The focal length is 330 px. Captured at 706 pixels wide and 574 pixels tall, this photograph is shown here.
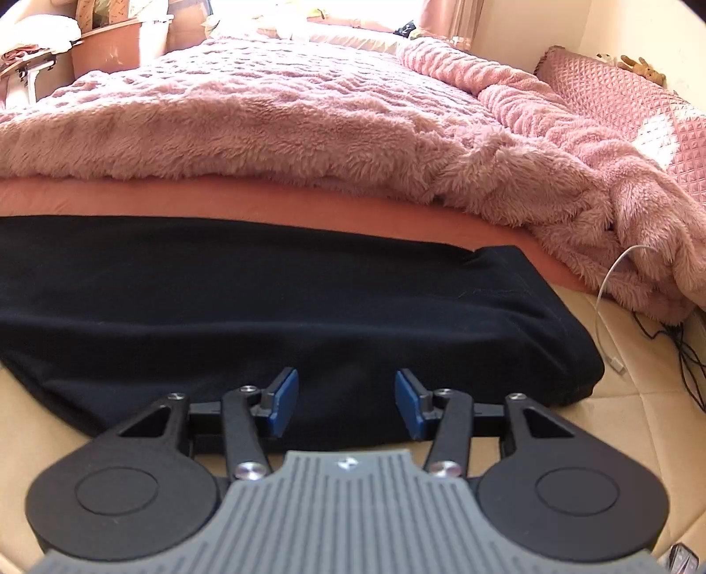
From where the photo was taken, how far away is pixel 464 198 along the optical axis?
0.35m

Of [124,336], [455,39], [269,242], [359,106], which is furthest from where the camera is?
[455,39]

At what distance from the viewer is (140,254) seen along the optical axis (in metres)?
0.25

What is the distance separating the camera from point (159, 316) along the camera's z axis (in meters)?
0.21

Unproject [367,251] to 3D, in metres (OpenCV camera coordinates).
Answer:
(0.015, -0.043, 0.300)

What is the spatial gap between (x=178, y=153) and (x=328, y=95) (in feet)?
0.64

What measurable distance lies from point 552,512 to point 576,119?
2.138ft

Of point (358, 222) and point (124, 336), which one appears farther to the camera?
point (358, 222)

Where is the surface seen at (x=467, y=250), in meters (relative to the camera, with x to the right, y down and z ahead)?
(0.121, -0.049, 0.325)

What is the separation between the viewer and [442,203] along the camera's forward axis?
1.216 ft

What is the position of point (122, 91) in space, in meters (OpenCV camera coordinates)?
(-0.321, -0.289, 0.308)

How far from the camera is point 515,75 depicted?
808mm

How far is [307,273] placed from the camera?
27.2cm

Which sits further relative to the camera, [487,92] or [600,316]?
[487,92]

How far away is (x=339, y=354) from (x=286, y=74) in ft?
2.26

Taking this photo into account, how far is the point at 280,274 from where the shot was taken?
0.27m

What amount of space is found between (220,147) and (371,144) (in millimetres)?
159

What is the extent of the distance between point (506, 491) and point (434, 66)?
151.9 centimetres

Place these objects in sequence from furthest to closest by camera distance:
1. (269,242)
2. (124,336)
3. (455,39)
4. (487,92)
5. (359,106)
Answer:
(455,39) → (487,92) → (359,106) → (269,242) → (124,336)

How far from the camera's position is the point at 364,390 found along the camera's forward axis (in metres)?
0.19

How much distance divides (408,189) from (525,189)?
0.14 m

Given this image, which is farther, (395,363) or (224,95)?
(224,95)

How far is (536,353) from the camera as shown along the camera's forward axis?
20.1 centimetres
